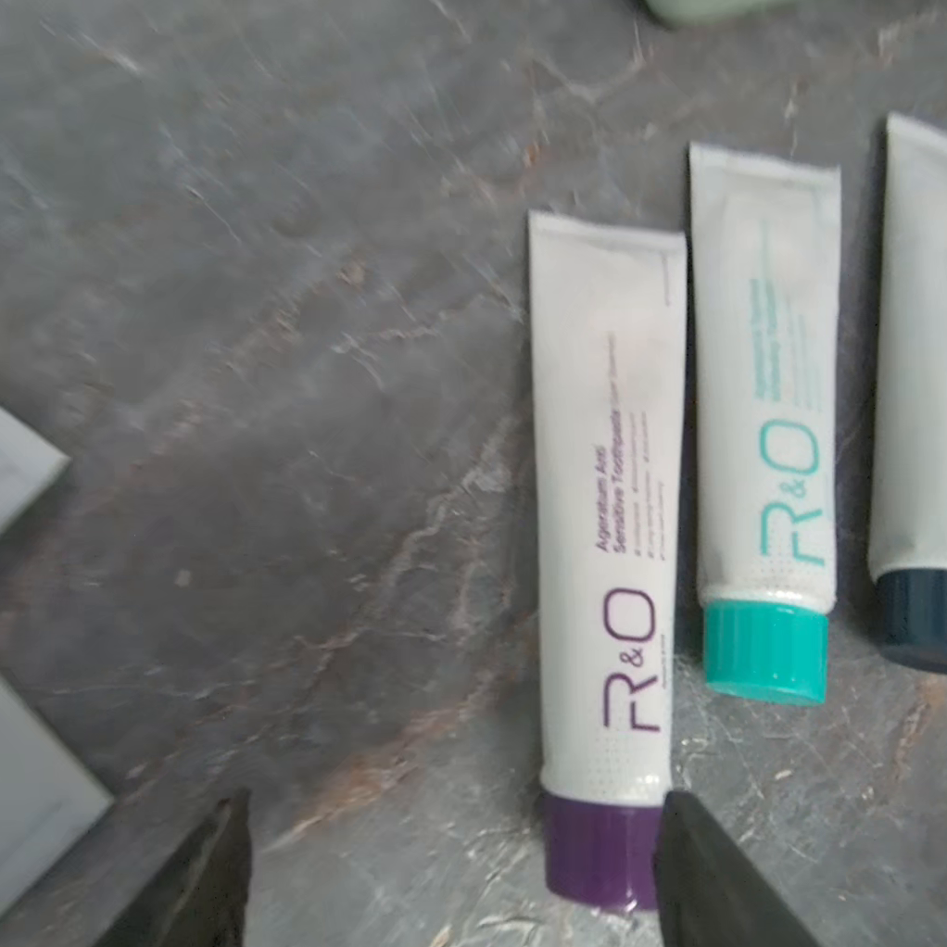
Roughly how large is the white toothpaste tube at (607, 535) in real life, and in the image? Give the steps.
Actual span ≈ 16.5 cm
Edges: (607, 226), (607, 907)
Apparent span = 907 - 226 = 681 px
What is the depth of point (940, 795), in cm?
16.5
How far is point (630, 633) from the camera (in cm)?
13.9
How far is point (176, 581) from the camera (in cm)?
15.6
